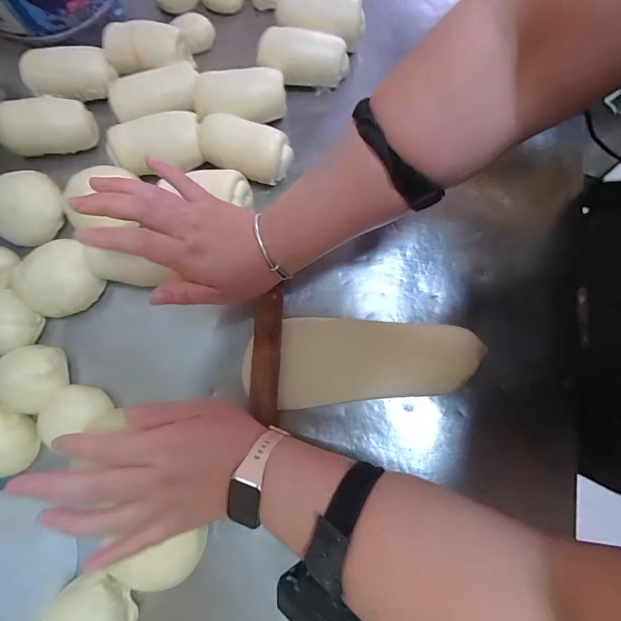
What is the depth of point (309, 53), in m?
0.385
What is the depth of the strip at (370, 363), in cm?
33.5
